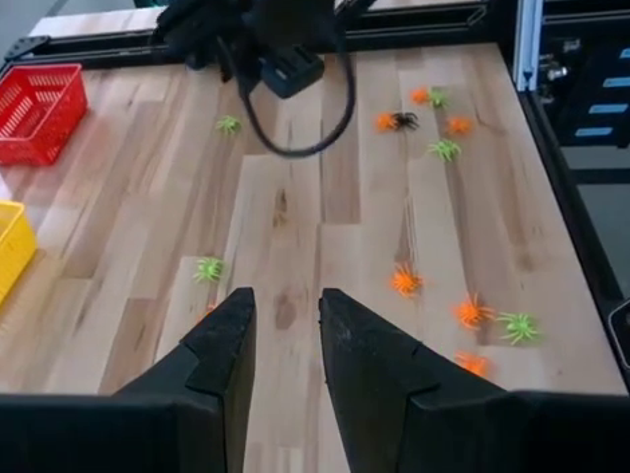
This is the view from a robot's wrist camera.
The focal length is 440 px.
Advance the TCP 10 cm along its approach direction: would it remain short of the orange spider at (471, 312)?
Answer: Yep
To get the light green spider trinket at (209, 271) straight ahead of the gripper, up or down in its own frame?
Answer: The gripper should go down.
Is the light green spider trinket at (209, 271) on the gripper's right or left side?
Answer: Going by the photo, left.
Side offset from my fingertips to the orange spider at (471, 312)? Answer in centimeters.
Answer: Something like 17 cm to the right.
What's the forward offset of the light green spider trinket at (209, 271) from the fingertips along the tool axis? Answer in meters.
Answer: 0.29 m from the fingertips.
